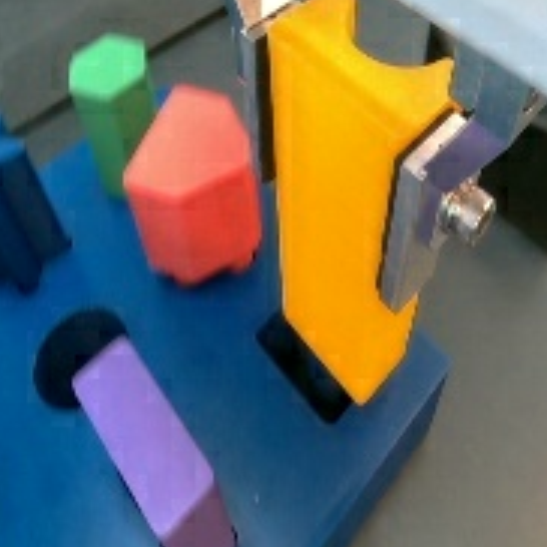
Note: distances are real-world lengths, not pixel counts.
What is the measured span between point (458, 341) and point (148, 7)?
332mm

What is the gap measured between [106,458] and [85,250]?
93 mm

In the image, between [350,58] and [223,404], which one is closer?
[350,58]

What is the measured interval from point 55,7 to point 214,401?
308mm

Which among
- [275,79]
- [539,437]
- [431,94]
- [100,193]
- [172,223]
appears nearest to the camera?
[431,94]

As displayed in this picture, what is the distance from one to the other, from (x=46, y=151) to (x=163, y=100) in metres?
0.122

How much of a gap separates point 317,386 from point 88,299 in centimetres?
11.8

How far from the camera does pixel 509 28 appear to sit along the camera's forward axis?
0.069m

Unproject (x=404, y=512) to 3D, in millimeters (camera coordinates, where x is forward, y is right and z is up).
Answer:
(224, 65, -89)

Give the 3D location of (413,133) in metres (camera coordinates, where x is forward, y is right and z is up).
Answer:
(0.107, 0.032, 0.024)

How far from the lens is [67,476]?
7.64 inches

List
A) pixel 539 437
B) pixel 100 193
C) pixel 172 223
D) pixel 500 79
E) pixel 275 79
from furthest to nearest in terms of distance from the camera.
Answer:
pixel 100 193 > pixel 539 437 > pixel 172 223 > pixel 275 79 > pixel 500 79

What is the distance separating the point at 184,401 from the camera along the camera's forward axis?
0.207 meters

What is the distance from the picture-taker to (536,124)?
0.269 metres

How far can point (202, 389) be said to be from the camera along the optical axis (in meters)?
0.209

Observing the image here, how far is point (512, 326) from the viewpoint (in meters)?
0.271

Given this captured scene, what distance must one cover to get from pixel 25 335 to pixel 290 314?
132 millimetres

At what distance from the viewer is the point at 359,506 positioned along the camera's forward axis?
0.193m

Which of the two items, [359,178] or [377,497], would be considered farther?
[377,497]

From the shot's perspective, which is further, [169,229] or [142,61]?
[142,61]

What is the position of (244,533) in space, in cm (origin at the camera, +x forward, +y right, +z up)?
(17.8, -1.1, -7.5)

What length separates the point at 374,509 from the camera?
0.741 ft

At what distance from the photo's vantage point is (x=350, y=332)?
0.517 feet
